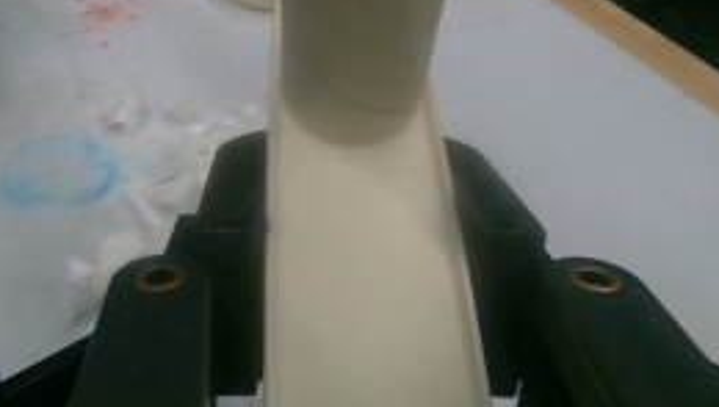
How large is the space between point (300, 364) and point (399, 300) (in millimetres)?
16

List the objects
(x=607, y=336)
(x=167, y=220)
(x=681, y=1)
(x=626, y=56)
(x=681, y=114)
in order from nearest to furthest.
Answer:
(x=607, y=336) < (x=167, y=220) < (x=681, y=114) < (x=626, y=56) < (x=681, y=1)

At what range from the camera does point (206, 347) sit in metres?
0.06

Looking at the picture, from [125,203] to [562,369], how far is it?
0.22 meters

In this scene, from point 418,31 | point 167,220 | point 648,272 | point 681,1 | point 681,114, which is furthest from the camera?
point 681,1

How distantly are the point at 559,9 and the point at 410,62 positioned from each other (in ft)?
1.41

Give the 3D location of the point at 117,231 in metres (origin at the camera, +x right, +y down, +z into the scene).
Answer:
(-0.102, 0.012, 0.244)

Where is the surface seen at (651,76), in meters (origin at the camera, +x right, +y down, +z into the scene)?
(0.200, -0.089, 0.433)

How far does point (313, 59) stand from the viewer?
90 mm

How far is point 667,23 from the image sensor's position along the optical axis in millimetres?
1815

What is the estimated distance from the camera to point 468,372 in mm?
77

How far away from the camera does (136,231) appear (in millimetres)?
246

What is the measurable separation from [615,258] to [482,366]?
9.96 inches

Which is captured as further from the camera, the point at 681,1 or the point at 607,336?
the point at 681,1

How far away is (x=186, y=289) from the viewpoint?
0.227ft

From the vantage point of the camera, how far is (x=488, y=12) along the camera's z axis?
0.44 m

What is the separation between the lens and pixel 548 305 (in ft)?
0.24

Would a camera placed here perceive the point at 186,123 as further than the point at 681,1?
No

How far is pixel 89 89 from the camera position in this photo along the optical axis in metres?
0.29

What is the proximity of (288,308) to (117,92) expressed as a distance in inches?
10.12

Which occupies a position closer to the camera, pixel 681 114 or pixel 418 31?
pixel 418 31

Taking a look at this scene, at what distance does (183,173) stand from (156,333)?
8.74 inches

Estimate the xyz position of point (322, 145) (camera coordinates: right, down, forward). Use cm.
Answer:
(-0.6, -0.9, 9.6)
